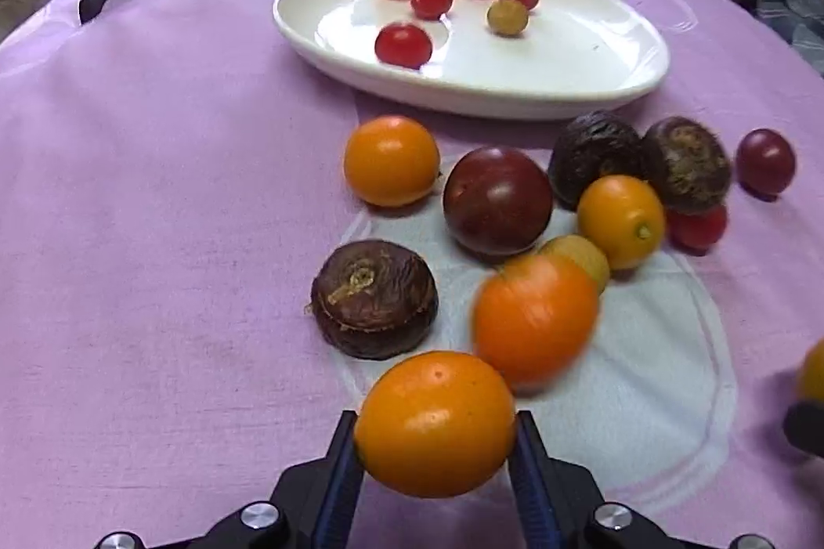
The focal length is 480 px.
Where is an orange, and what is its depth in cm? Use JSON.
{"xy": [435, 429], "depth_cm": 10.0}
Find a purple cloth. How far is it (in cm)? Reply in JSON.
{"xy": [139, 171], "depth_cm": 20.4}
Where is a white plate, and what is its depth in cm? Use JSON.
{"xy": [587, 51], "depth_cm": 29.3}
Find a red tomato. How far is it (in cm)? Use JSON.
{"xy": [404, 44], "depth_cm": 22.8}
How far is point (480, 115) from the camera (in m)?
0.216
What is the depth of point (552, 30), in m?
0.309
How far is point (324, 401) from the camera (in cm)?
15.0
